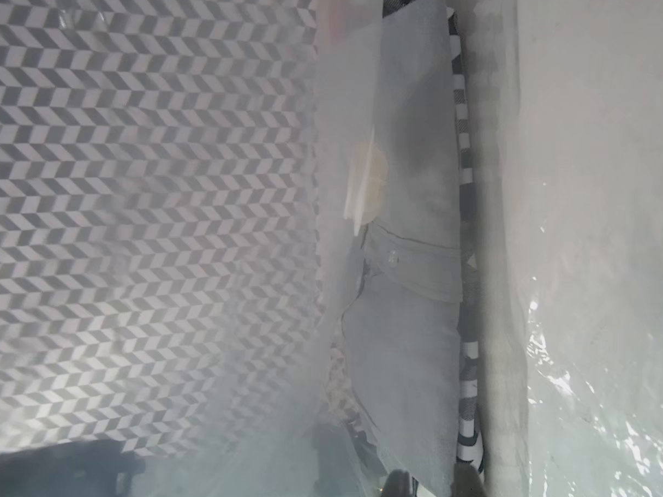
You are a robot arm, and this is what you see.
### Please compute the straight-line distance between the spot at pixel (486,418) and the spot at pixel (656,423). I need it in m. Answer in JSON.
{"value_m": 0.110}

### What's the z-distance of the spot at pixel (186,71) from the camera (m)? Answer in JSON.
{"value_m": 0.516}

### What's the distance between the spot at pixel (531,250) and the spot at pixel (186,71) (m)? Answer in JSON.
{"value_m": 0.504}

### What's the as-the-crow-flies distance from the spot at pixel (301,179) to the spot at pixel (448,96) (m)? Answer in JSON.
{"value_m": 0.373}

